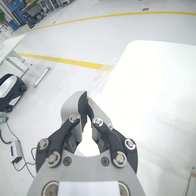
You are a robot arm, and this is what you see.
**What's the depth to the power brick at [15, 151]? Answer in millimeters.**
Around 921 millimeters.

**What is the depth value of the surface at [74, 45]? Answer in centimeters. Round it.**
Its depth is about 174 centimeters.

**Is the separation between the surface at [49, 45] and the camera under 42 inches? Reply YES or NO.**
NO.

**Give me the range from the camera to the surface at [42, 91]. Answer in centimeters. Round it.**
Estimated at 137 centimeters.

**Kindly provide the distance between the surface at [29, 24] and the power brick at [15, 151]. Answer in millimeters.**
Straight line: 4914 millimeters.

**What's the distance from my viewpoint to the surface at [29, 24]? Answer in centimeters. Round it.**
328 centimeters.

